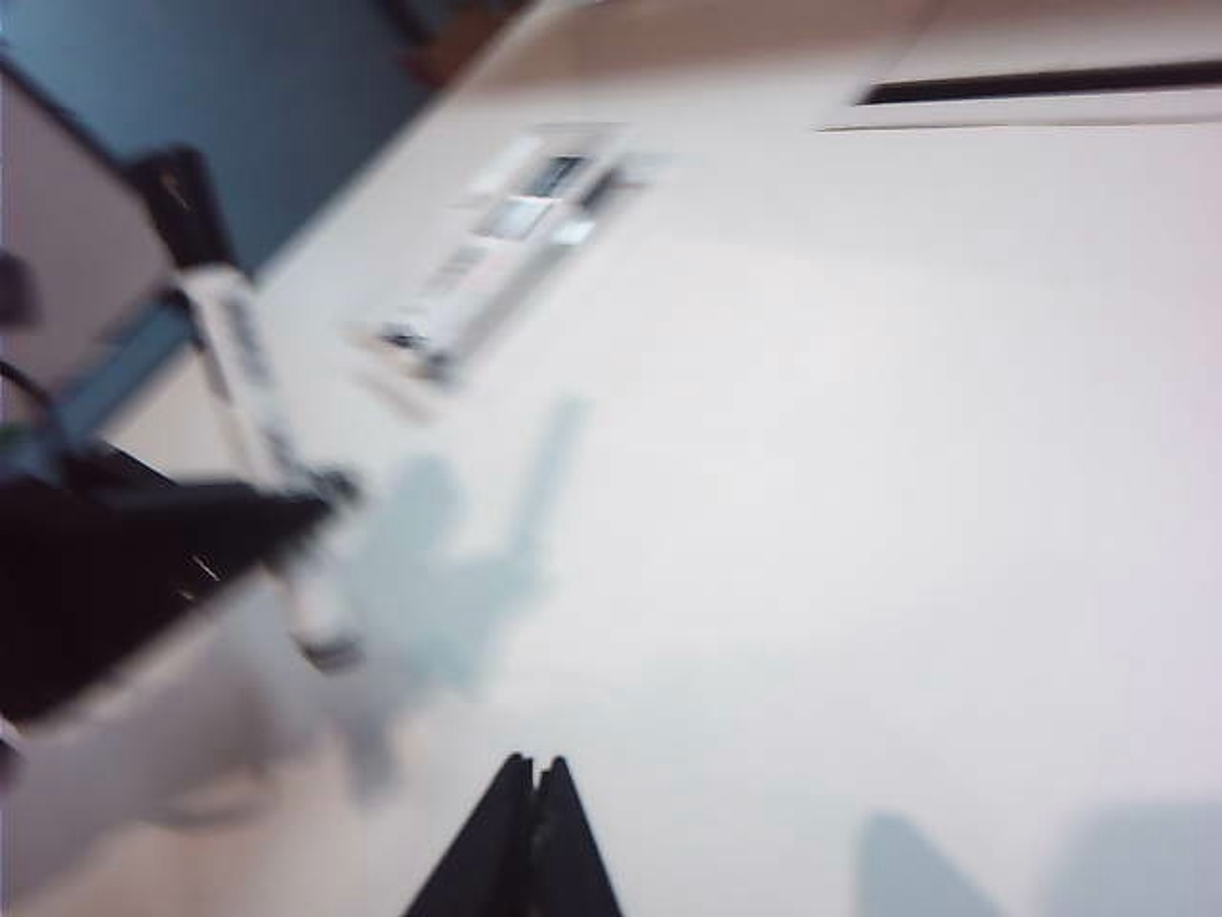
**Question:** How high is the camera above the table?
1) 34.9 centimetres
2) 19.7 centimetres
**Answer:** 2

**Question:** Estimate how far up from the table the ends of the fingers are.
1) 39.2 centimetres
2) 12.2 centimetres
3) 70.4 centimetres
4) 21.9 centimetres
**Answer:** 2

